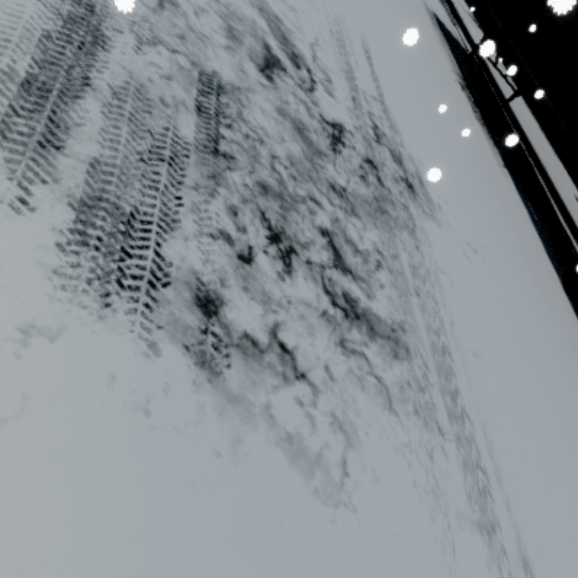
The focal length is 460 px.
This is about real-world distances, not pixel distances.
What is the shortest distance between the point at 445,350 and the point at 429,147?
4.54 m

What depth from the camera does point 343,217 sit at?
442 cm

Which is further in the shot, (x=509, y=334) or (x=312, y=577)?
(x=509, y=334)

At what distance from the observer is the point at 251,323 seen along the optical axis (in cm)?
275

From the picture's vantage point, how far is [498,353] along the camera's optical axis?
5433mm

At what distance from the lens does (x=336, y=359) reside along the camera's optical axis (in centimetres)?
318

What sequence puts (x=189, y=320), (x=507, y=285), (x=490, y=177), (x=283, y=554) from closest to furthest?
1. (x=283, y=554)
2. (x=189, y=320)
3. (x=507, y=285)
4. (x=490, y=177)

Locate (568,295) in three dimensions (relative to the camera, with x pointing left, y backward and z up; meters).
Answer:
(-5.28, -9.76, -0.22)

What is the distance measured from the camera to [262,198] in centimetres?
359

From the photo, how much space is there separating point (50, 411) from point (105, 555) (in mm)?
571

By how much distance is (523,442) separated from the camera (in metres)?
4.66

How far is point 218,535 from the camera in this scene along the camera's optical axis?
1.85m

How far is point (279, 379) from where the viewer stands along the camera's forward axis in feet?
8.71

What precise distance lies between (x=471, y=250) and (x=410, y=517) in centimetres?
468

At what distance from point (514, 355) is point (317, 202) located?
3.27 meters

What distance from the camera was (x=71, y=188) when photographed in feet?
7.62

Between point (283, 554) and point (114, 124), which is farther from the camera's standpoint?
point (114, 124)

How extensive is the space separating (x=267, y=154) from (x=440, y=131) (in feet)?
20.2

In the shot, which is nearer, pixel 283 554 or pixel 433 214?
pixel 283 554

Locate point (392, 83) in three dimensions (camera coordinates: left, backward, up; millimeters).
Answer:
(-1639, -8525, 3315)

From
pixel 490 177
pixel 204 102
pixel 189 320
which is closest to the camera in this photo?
pixel 189 320

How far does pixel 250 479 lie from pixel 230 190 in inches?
79.0

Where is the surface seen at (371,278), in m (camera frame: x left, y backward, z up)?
(-0.68, -4.17, 0.07)
